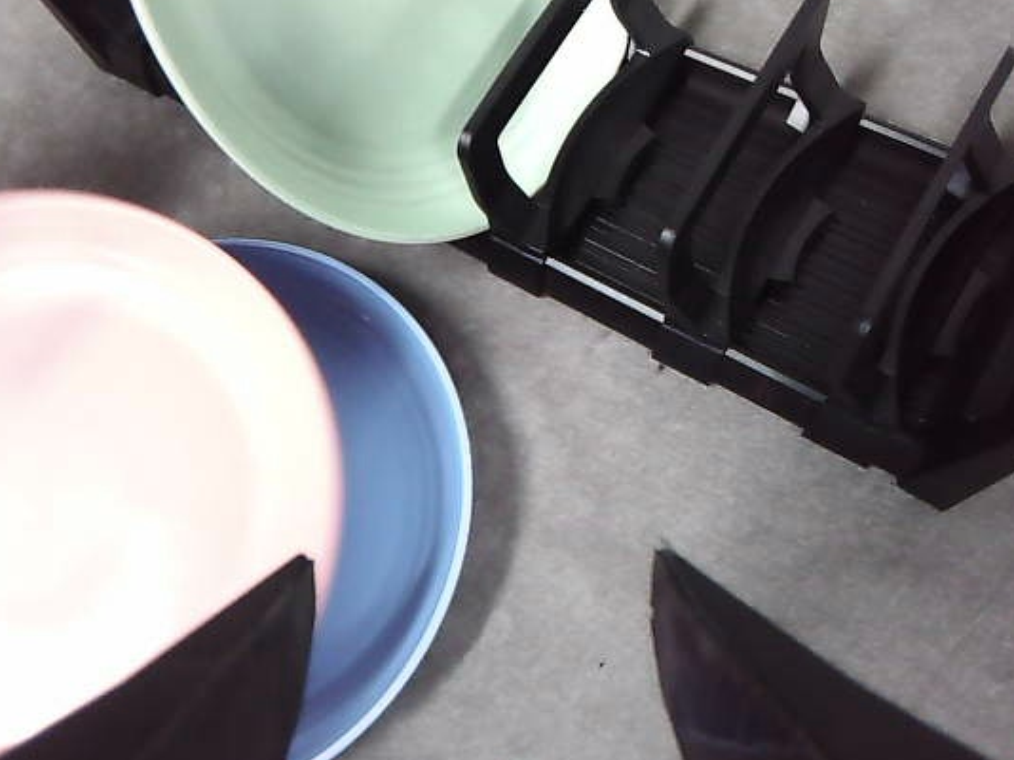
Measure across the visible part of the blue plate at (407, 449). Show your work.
Physical size ~ 15.5 cm
Edges: (335, 260), (384, 708)
Size in the image = sqrt((384 - 335)**2 + (708 - 260)**2) = 451 px
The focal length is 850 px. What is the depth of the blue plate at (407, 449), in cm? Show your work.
Distance = focal length * physical size / size in the image = 850 * 15.5 / 451 = 29.2 cm
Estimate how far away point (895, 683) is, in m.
0.269
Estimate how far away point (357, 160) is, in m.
0.296
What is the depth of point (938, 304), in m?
0.291
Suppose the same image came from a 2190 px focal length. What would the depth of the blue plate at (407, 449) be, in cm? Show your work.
Distance = focal length * physical size / size in the image = 2190 * 15.5 / 451 = 75.3 cm
